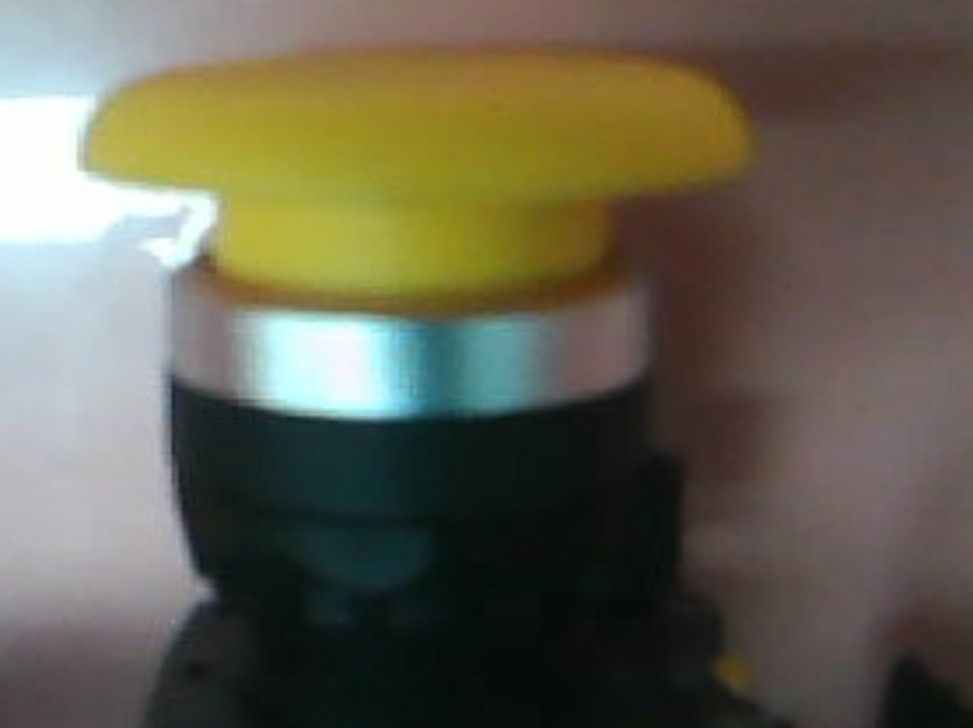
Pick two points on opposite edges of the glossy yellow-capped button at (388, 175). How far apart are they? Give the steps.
True span ≈ 3.7 cm
Endpoints: (99, 175), (733, 175)
Span in the image = 733 − 99 = 634 px
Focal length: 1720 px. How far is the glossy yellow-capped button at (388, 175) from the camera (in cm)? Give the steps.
Distance = focal length × true span ÷ span in the image = 1720 × 3.7 ÷ 634 = 10.0 cm
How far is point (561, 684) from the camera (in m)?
0.10
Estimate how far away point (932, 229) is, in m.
0.13
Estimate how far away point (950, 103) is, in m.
0.12
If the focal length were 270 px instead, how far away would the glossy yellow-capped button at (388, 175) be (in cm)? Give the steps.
Distance = focal length × true span ÷ span in the image = 270 × 3.7 ÷ 634 = 1.6 cm
